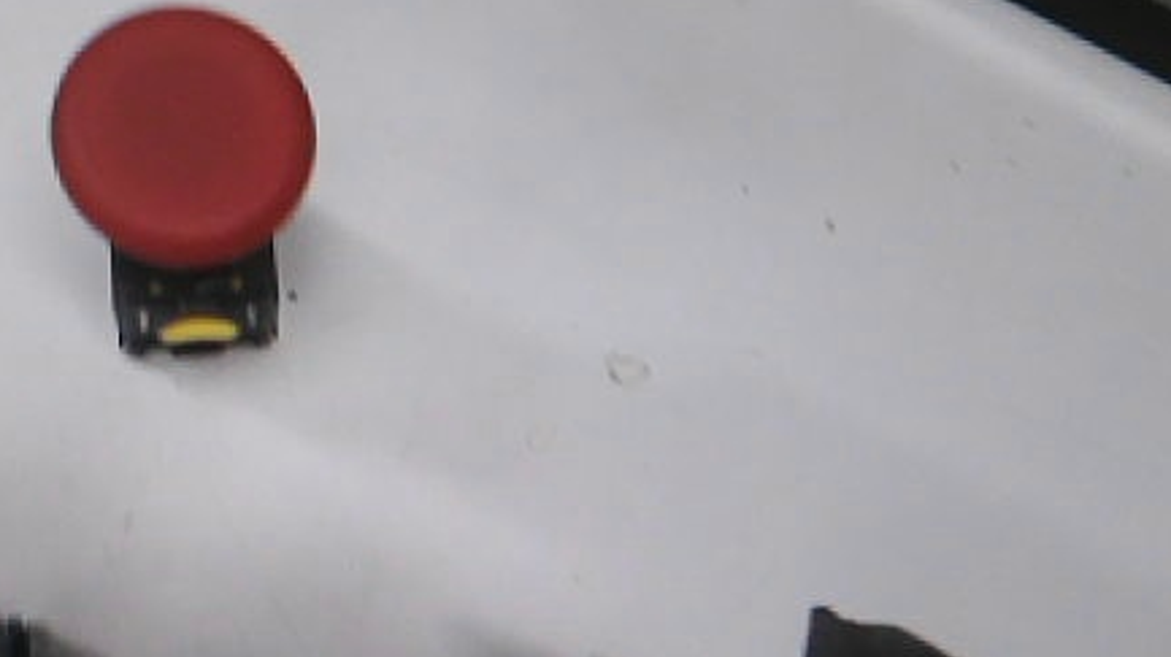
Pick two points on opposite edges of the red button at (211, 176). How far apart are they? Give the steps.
True size: about 3.7 cm
Edge pixels: (62, 189), (313, 168)
Apparent size = sqrt((313 - 62)^2 + (189 - 168)^2) = 252 px
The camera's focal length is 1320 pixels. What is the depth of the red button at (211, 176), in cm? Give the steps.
Depth = focal length * true size / apparent size = 1320 * 3.7 / 252 = 19.4 cm
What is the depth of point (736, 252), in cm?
28.2
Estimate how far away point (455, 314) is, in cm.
27.1
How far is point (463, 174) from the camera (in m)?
0.277
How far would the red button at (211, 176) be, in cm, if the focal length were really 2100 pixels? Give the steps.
Depth = focal length * true size / apparent size = 2100 * 3.7 / 252 = 30.8 cm
